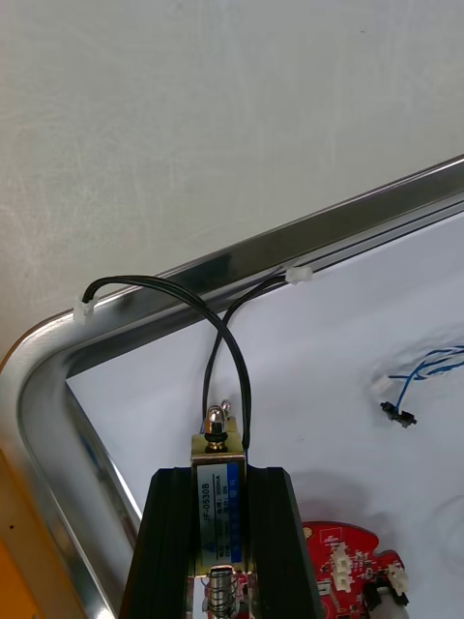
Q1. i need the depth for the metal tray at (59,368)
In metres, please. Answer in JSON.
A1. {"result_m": 0.150}

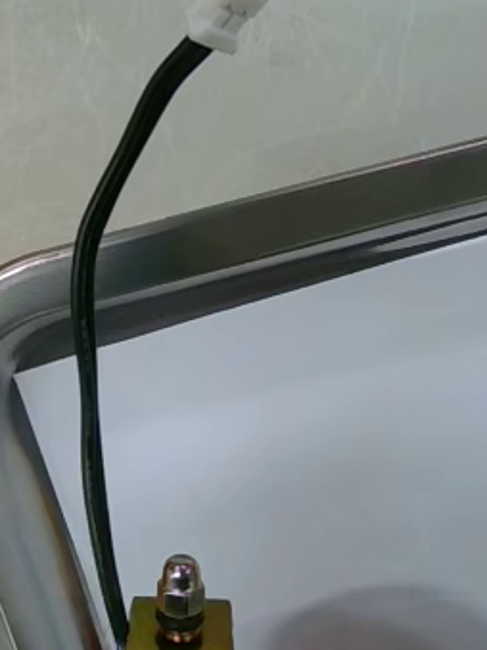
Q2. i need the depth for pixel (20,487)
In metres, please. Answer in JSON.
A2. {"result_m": 0.168}

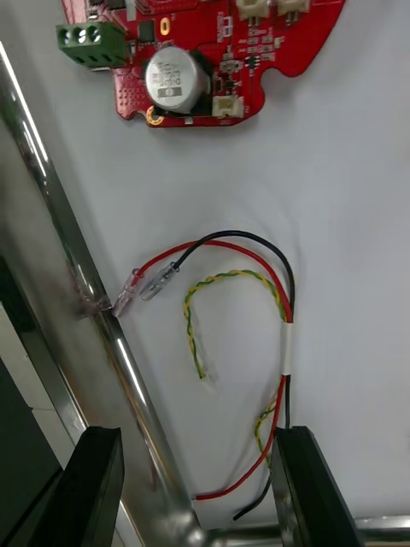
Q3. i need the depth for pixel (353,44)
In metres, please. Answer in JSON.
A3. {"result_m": 0.105}

